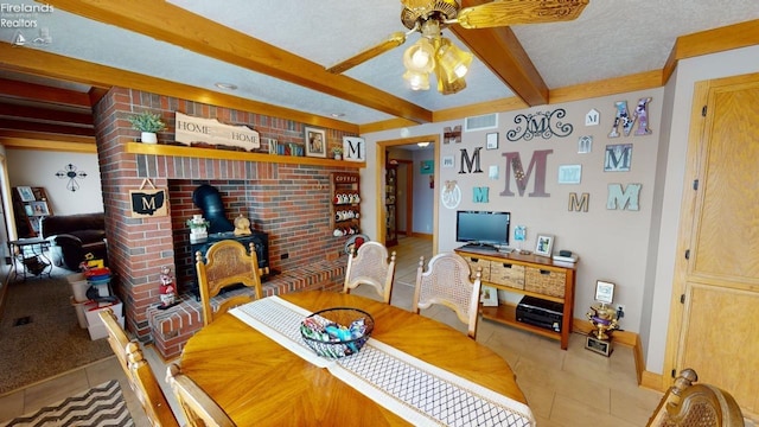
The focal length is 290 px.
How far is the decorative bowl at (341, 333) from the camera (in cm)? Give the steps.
Edges: (298, 329), (373, 329)
Real size ≈ 32.1 cm
Size in pixels = 373 - 298 = 75 px
Depth = focal length × real size / size in pixels = 290 × 32.1 / 75 = 124.1 cm
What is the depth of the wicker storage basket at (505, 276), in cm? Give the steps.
Edges: (490, 272), (524, 277)
Real size ≈ 32.7 cm
Size in pixels = √((524 - 490)² + (277 - 272)²) = 34 px
Depth = focal length × real size / size in pixels = 290 × 32.7 / 34 = 278.9 cm
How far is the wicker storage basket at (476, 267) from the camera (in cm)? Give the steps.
Edges: (466, 261), (490, 261)
Real size ≈ 23.9 cm
Size in pixels = 490 - 466 = 24 px
Depth = focal length × real size / size in pixels = 290 × 23.9 / 24 = 288.8 cm
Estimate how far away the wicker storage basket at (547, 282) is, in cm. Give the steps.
Edges: (524, 280), (565, 285)
Real size ≈ 36.4 cm
Size in pixels = √((565 - 524)² + (285 - 280)²) = 41 px
Depth = focal length × real size / size in pixels = 290 × 36.4 / 41 = 257.5 cm
